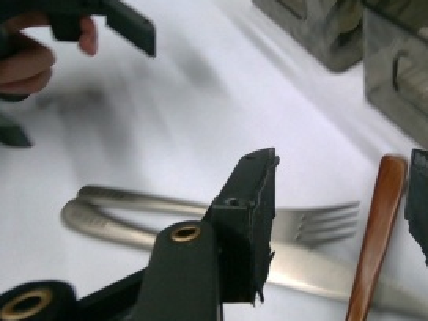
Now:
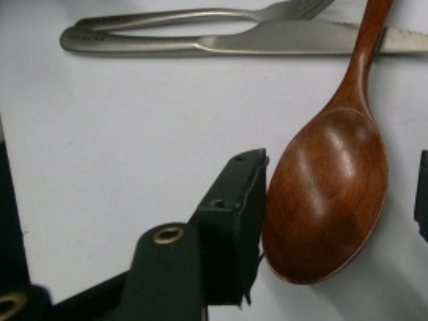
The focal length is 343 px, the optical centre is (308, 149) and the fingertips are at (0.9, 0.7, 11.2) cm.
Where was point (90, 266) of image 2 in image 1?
out of view
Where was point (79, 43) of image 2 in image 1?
[81, 220]
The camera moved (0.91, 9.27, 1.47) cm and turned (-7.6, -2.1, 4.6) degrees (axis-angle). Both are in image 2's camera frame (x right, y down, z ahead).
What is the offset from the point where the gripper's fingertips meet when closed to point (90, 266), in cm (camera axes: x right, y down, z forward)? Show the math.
In image 1: out of view, so can't triangulate
Depth by eye ≈ 13.7 cm
Right of the camera = (x - centre x) · depth / focal length = (90 - 308) · 13.7 / 343 = -8.7 cm
Down from the camera = (y - centre y) · depth / focal length = (266 - 149) · 13.7 / 343 = 4.7 cm
From the fingertips = (right, down, depth) - fingertips = (-8.7, 4.7, 13.7) - (0.9, 0.7, 11.2) = (-9.6, 4.0, 2.5) cm
Between the fingers? no
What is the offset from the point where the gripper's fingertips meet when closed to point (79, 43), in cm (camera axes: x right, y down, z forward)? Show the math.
In image 1: (81, 220)
Lens distortion: small
Without the rotation = (81, 220) rotated by (7.6, 2.1, -4.6) degrees = (108, 189)
Shift in y = 189 - 43 = 146 px
Pixels from centre = 189 - 149 = 40 px
Depth = (focal length · move down - pixels from centre · move ahead) / shift = (343 · 9.27 - 40 · 1.47) / 146 = (3179.61 - 58.8) / 146 = 3120.81 / 146 = 21.4 cm
Right of the camera = (x - centre x) · depth / focal length = (79 - 308) · 21.4 / 343 = -14.3 cm
Down from the camera = (y - centre y) · depth / focal length = (43 - 149) · 21.4 / 343 = -6.6 cm
From the fingertips = (right, down, depth) - fingertips = (-14.3, -6.6, 21.4) - (0.9, 0.7, 11.2) = (-15.2, -7.3, 10.2) cm
Between the fingers? no
